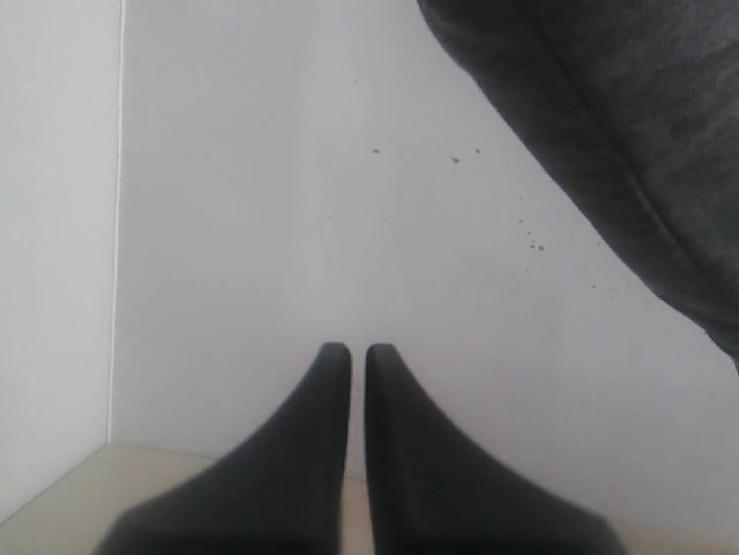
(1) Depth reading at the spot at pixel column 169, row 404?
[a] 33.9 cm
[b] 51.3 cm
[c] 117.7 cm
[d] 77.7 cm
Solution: d
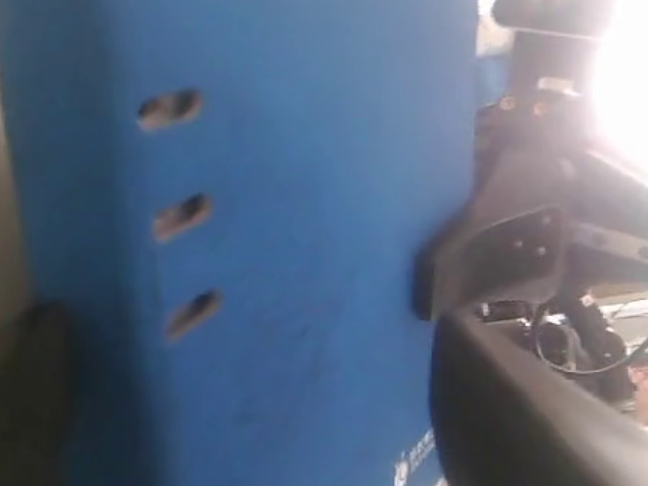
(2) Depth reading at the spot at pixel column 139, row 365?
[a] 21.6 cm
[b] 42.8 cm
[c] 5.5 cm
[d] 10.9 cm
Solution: d
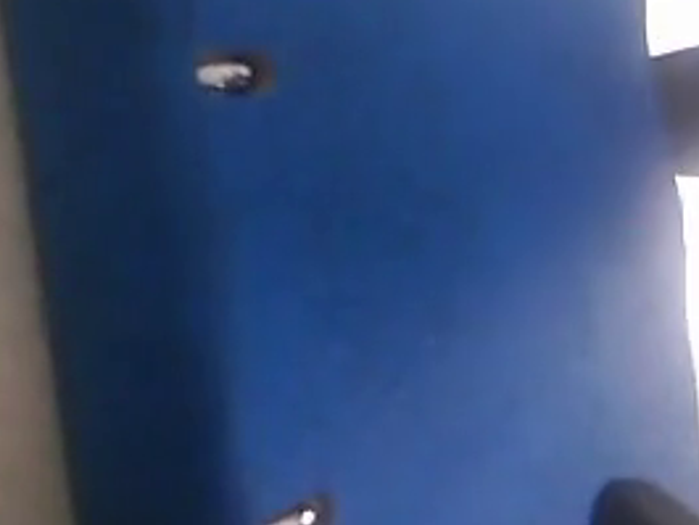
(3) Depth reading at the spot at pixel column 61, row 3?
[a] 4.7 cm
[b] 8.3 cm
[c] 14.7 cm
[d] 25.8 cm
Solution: c
